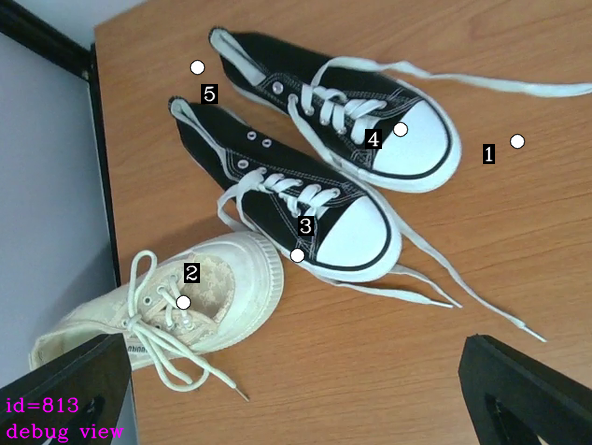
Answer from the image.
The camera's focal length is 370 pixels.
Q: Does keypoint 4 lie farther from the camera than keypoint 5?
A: no
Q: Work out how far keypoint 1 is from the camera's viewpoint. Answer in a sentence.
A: Relative to the camera, keypoint 1 sits at a depth of 310 mm.
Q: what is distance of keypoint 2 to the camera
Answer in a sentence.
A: Keypoint 2 sits 324 mm from the camera.
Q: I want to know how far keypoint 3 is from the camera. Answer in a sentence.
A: The range from the camera to keypoint 3 is 324 mm.
